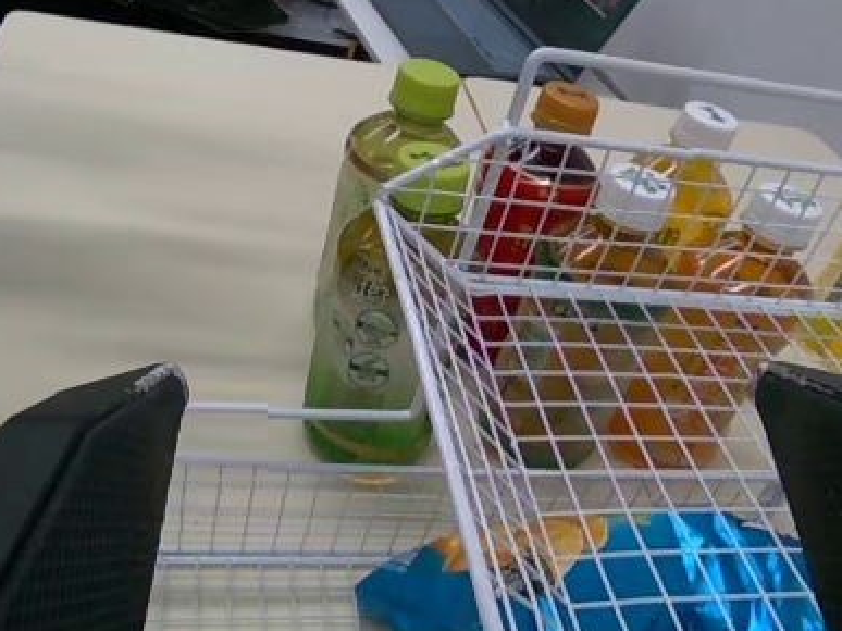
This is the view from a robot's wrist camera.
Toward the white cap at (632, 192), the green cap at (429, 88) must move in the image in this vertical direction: down.
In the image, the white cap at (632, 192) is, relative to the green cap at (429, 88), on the right.
